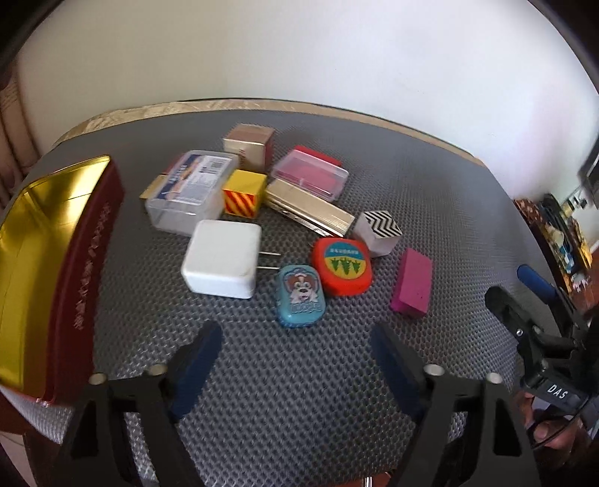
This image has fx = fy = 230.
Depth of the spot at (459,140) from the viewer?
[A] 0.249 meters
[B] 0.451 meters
[B] 0.451 meters

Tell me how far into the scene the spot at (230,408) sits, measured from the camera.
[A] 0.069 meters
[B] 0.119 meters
[B] 0.119 meters

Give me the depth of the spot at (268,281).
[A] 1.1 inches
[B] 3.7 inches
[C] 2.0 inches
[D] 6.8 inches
[D] 6.8 inches

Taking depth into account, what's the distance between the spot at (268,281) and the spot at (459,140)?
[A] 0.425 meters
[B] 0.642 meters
[B] 0.642 meters

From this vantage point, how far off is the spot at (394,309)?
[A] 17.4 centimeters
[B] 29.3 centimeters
[A] 17.4 centimeters

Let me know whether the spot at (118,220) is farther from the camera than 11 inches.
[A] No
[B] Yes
[A] No

